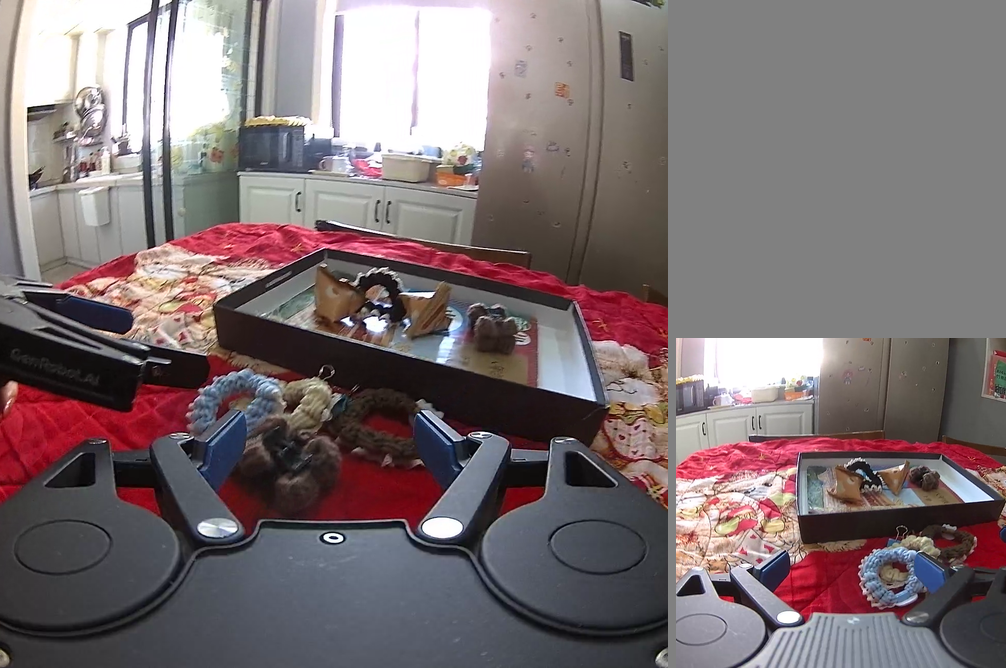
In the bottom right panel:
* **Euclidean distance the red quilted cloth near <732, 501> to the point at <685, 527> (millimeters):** 90
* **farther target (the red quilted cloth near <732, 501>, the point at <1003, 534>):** red quilted cloth near <732, 501>
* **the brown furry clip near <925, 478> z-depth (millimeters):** 360
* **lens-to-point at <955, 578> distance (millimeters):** 81
